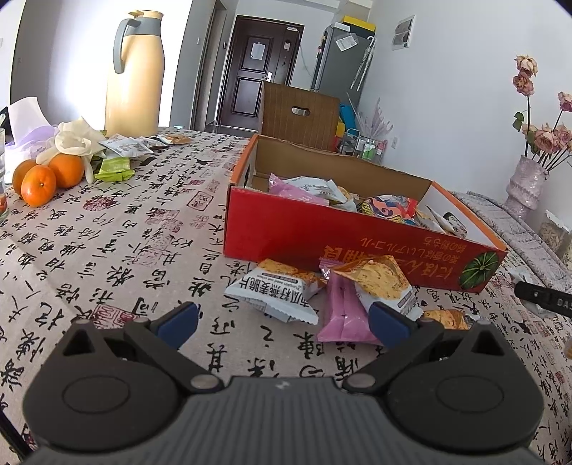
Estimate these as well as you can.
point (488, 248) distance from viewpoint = 23.5 centimetres
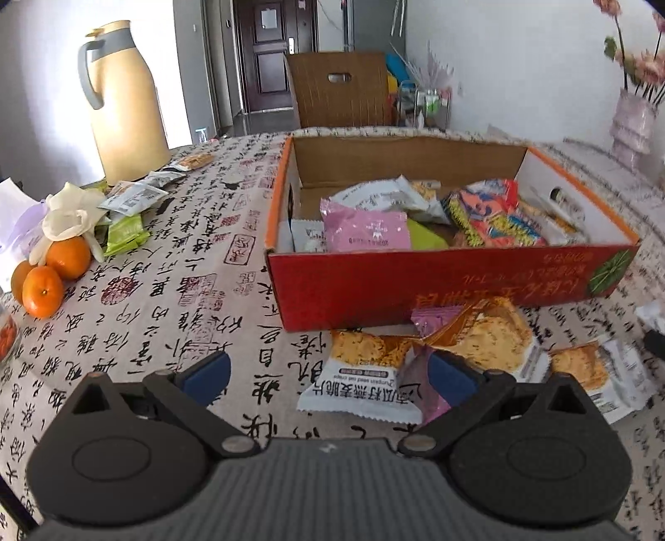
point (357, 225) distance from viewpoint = 22.8 centimetres
